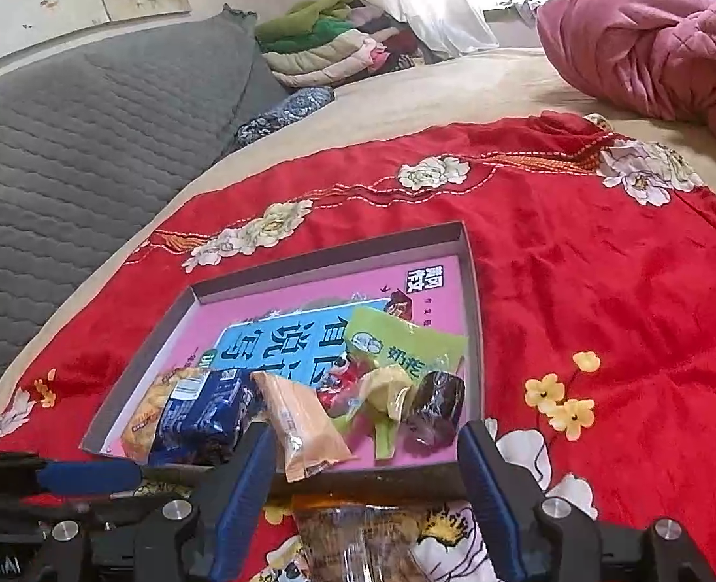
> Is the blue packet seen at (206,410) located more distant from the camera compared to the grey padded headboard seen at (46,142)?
nope
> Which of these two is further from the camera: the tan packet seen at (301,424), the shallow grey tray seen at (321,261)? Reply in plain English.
The shallow grey tray lies farther out.
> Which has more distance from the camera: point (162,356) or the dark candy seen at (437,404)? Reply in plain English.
Point (162,356), I'd say.
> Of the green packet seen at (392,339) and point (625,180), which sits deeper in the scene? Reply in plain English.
I'd go with point (625,180).
